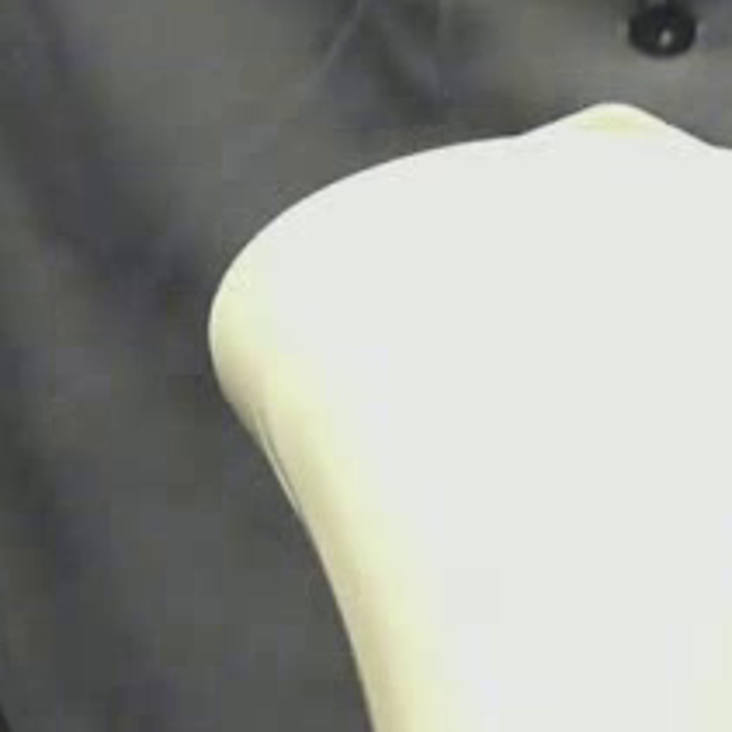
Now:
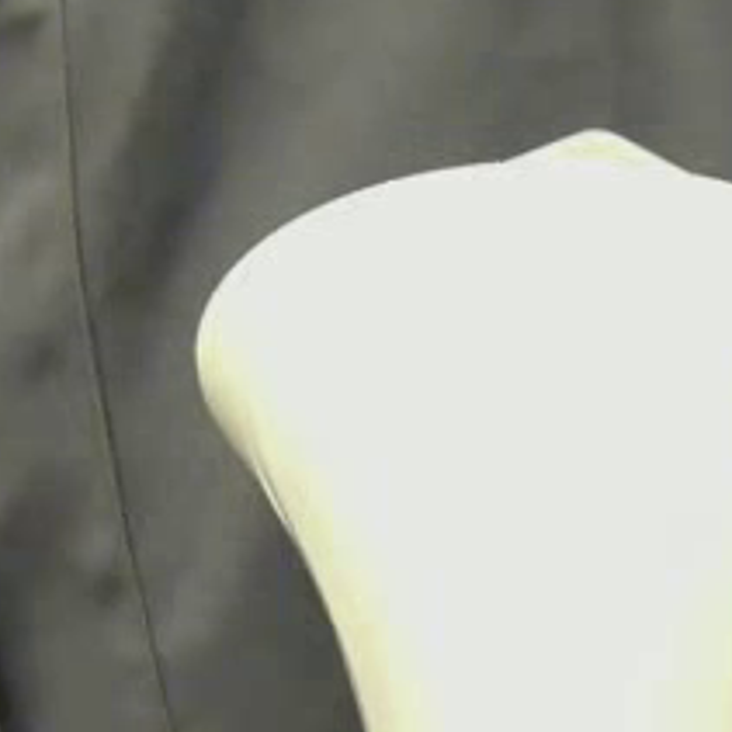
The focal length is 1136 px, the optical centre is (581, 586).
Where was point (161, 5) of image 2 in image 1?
out of view
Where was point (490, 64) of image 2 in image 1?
out of view
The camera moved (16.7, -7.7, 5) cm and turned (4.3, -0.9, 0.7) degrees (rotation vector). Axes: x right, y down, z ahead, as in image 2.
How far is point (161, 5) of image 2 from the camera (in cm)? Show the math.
Same point in image 1: out of view, so can't triangulate
Depth ~ 17.7 cm
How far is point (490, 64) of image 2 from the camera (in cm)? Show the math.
Same point in image 1: out of view, so can't triangulate
Depth ~ 18.5 cm
